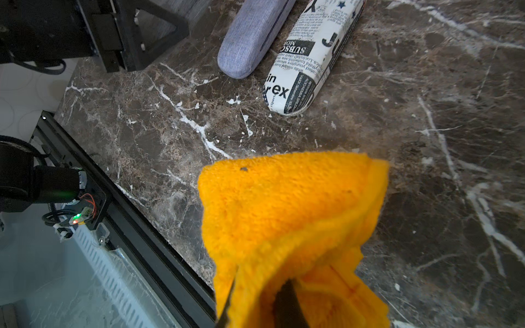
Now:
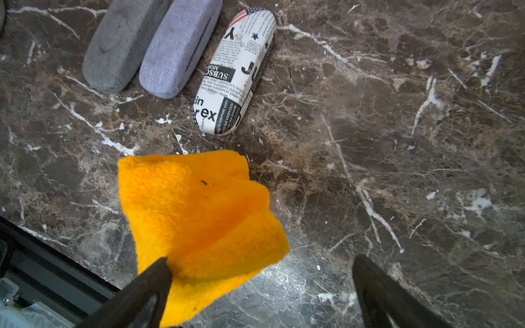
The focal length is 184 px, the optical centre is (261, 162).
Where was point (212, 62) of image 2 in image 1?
[288, 39]
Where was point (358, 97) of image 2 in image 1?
[479, 74]
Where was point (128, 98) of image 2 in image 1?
[205, 81]
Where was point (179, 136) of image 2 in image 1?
[246, 116]
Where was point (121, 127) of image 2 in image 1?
[197, 106]
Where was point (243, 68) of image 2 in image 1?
[324, 40]
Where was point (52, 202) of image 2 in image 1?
[139, 167]
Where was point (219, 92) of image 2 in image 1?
[295, 67]
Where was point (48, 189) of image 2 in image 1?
[137, 156]
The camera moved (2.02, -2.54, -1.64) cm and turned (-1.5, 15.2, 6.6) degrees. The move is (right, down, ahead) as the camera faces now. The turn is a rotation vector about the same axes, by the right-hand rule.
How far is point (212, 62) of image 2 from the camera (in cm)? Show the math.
Same point in image 1: (288, 39)
Lens distortion: small, but non-square pixels can throw off triangulation
Depth ~ 22.8 cm
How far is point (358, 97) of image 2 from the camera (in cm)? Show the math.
Same point in image 1: (479, 74)
Lens distortion: small
With the camera's turn undone = (479, 74) rotated by (1.5, -15.2, -6.6) degrees = (381, 70)
Disparity in y = 70 - 97 = -27 px
Pixels from centre = 70 - 162 = -92 px
Depth = (focal length * move down - pixels from centre * move ahead) / disparity = (184 * (-2.54) - (-92) * (-1.64)) / (-27) = (-467.36 - 150.88) / (-27) = -618.24 / (-27) = 22.9 cm
